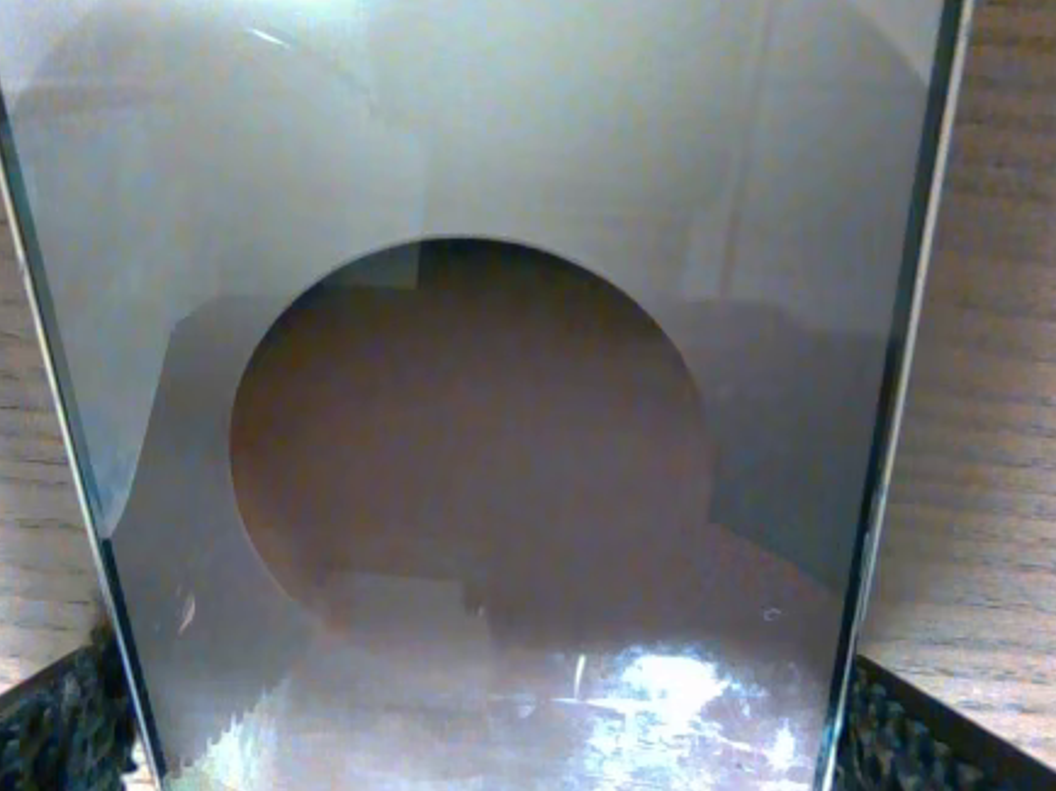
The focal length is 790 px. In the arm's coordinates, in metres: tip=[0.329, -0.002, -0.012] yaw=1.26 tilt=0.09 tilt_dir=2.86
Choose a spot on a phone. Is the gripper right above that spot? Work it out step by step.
Phone: pixel (473, 237)
Where the gripper would land: (485, 697)
Gap right in the image ≈ -0.001 m
Gap up in the image ≈ 0.055 m
Image right, in the arm's axes = (cos(yaw), sin(yaw)) = (cos(1.26), sin(1.26)) = (0.306, 0.952)
Image up, in the arm's axes = (-sin(yaw), cos(yaw)) = (-0.952, 0.306)
Move = gap right · image right + gap up · image up = -0.001 · (0.306, 0.952) + 0.055 · (-0.952, 0.306) = (-0.053, 0.016) m
New position = tip + move = (0.329, -0.002) + (-0.053, 0.016) = (0.276, 0.014) m
Distance to move = √((-0.053)² + 0.016²) = 0.055 m
Lined up (within 0.02 m)? 0.055 ≥ 0.02, so no
